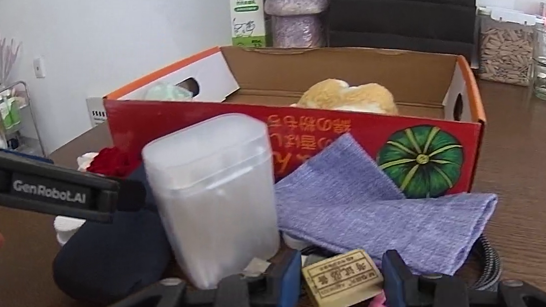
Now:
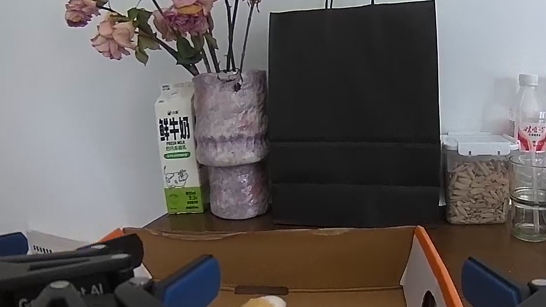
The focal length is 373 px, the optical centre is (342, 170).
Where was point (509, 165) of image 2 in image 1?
[534, 35]
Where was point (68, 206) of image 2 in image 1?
[131, 69]
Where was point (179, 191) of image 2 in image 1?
[245, 39]
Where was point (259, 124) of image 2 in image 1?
out of view
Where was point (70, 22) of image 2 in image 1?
out of view
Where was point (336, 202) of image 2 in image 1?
hidden
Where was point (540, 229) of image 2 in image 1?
out of view
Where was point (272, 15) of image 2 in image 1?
out of view
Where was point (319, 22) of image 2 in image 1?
out of view
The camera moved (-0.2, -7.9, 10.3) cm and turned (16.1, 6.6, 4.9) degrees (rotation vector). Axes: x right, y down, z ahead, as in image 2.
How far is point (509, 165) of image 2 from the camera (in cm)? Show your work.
In image 1: (534, 35)
Lens distortion: too large to triangulate
Estimated depth ≈ 49.5 cm
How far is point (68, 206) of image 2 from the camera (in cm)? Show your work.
In image 1: (131, 69)
Lens distortion: too large to triangulate
Estimated depth ≈ 82.9 cm
